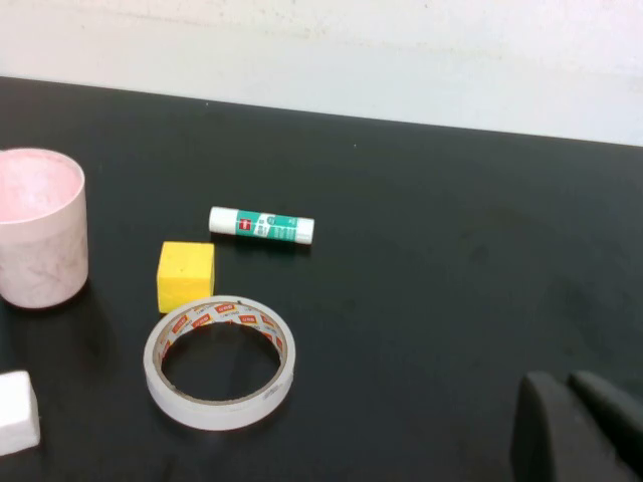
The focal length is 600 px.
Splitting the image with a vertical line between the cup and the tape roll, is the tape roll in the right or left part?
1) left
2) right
2)
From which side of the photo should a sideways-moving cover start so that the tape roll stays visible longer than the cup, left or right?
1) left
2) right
1)
